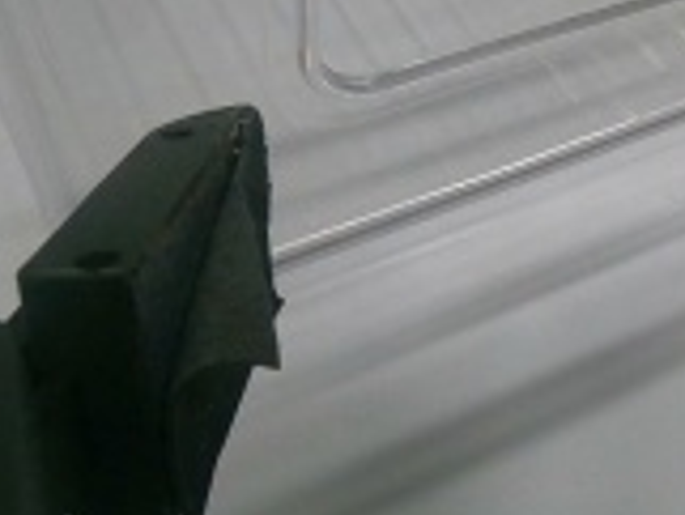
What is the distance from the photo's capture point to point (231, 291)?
9.1cm

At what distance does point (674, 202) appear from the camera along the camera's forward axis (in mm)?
163

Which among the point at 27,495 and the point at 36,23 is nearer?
the point at 27,495

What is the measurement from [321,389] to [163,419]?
0.064m

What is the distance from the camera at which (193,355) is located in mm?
85

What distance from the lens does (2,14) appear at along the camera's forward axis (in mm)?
95

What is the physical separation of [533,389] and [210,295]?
0.232 ft

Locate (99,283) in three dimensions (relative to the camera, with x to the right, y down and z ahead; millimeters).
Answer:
(-18, 2, 75)

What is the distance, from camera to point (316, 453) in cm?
13.8

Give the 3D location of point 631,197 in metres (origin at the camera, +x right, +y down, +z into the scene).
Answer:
(0.053, -0.011, 0.163)

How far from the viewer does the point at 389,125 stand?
0.557 feet

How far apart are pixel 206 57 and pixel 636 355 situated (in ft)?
0.272

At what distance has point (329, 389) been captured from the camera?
143 mm

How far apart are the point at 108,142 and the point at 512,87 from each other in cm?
8.6

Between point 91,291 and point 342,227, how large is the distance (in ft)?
0.277

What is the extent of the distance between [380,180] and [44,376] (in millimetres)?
92

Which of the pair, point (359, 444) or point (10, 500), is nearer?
point (10, 500)

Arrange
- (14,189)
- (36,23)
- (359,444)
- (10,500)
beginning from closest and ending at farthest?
(10,500) → (36,23) → (359,444) → (14,189)

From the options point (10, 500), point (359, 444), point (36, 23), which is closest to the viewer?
point (10, 500)

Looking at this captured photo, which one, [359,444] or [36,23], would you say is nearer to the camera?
[36,23]

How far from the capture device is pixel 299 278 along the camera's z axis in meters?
0.153

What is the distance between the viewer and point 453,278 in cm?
15.4

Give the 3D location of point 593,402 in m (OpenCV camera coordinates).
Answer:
(0.040, 0.023, 0.142)
